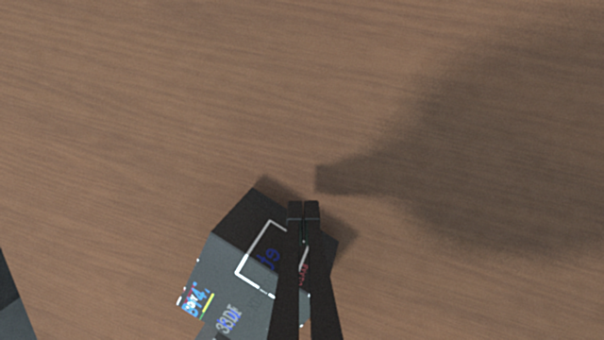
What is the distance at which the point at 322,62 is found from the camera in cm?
14.1

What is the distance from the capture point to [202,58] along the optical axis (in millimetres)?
157

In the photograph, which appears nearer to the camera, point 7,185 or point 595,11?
point 595,11

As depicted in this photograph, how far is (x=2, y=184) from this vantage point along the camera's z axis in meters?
0.26

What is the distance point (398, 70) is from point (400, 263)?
0.11m

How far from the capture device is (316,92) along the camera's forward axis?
148mm

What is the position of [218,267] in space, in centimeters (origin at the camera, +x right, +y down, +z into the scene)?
(-4.2, 5.0, 14.8)

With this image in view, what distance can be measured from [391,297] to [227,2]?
0.639 feet

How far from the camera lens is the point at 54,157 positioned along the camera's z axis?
222mm

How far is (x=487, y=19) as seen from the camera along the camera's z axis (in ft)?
0.39

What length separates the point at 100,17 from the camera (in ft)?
0.54

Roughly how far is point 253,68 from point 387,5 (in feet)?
0.23

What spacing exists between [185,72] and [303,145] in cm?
7.8

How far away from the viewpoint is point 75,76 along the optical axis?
18.5 cm

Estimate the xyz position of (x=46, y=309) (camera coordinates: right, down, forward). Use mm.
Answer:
(-289, 157, 329)

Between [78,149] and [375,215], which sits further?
[78,149]

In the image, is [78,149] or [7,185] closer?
[78,149]

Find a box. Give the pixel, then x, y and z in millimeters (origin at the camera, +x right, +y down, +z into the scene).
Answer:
(246, 270), at (-27, 49, 143)
